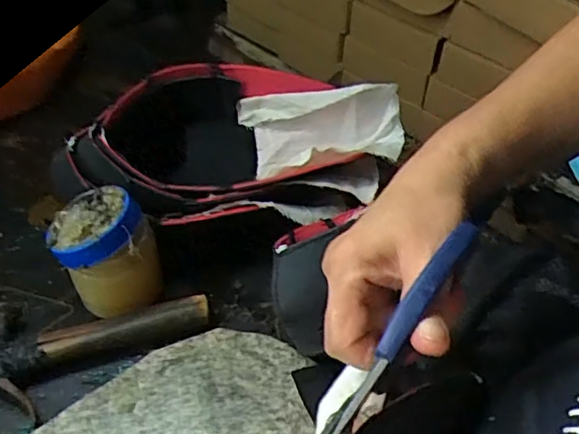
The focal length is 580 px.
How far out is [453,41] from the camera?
100.9cm

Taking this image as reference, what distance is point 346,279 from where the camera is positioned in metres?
0.278

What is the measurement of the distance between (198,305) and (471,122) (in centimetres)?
29.0

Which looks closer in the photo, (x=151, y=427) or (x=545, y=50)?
(x=545, y=50)

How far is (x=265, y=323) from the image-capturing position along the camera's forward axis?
519 mm

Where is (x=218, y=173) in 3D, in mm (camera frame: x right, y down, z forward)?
(-78, -47, 639)

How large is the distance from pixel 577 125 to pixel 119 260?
340 millimetres

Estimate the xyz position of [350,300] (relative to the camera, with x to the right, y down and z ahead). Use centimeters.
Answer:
(2.9, 4.0, 27.6)

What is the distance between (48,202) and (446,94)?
760 millimetres

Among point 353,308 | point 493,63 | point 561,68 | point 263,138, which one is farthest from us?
point 493,63

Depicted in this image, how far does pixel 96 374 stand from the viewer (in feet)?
1.582

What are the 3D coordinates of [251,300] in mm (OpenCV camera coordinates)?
(-36, 77, 543)

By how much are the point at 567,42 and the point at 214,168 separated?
0.390 m

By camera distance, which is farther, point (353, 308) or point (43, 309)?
point (43, 309)

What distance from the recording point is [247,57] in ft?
5.366

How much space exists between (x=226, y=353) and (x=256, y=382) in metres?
0.037

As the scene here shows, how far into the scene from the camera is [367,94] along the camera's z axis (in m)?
0.575

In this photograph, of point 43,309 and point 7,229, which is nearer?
point 43,309

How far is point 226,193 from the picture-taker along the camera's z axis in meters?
0.517

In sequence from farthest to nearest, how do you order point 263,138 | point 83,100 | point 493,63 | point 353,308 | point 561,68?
point 493,63
point 83,100
point 263,138
point 561,68
point 353,308

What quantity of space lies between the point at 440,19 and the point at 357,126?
0.527 meters

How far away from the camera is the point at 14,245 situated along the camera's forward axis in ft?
1.938

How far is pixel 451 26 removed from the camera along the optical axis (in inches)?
38.12
